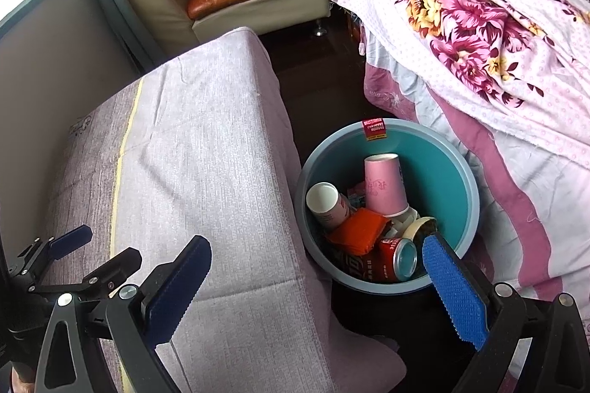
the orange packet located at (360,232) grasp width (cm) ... 5.1
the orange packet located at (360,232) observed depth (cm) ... 32.0
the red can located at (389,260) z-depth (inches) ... 11.6
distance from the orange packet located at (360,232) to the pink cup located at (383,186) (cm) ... 8.6
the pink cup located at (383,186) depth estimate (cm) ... 37.2
